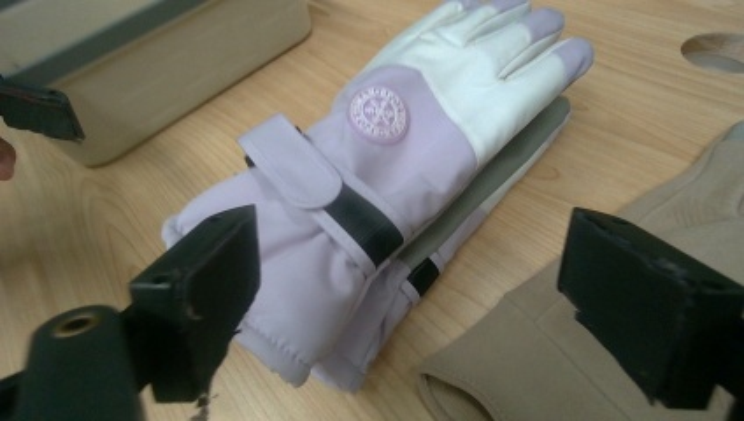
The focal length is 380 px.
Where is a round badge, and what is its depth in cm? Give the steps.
Location: (378, 114)
Opposite edges: (350, 114), (406, 114)
Size in the image = 406 - 350 = 56 px
Real size ≈ 2.6 cm
Depth = focal length · real size / size in the image = 380 · 2.6 / 56 = 17.6 cm
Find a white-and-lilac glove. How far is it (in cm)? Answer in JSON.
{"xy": [399, 286], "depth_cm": 17.8}
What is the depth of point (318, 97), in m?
0.317
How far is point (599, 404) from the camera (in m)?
0.157
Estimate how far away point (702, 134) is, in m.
0.229
